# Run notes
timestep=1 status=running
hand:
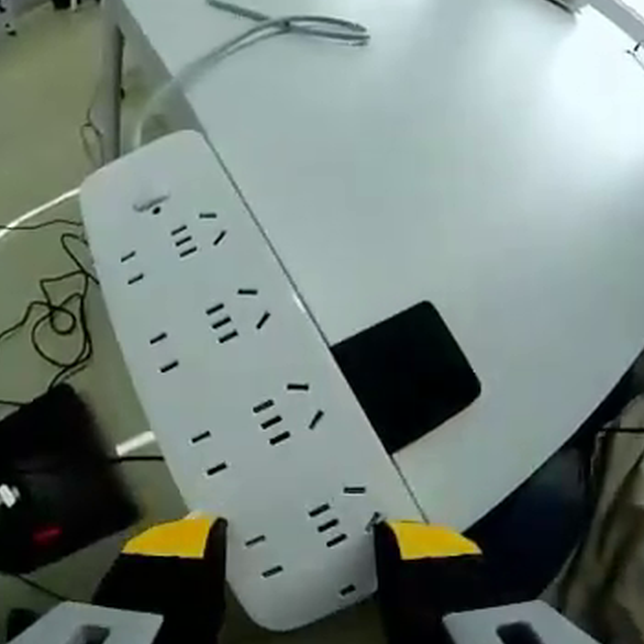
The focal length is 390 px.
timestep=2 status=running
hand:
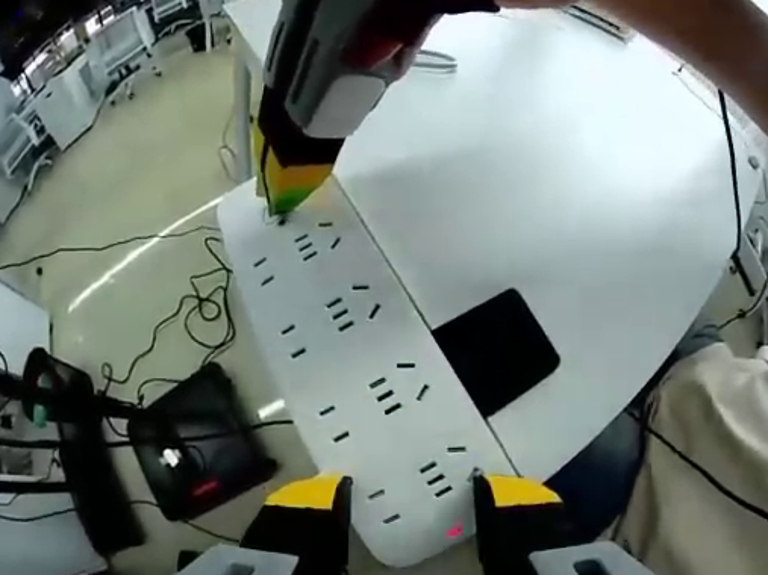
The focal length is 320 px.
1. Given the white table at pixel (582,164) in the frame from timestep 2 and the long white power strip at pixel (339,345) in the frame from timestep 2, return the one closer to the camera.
Of the white table at pixel (582,164) in the frame from timestep 2 and the long white power strip at pixel (339,345) in the frame from timestep 2, nearest the camera position is the long white power strip.
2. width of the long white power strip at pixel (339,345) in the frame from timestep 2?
Edge to edge, the long white power strip at pixel (339,345) in the frame from timestep 2 spans 7.0 cm.
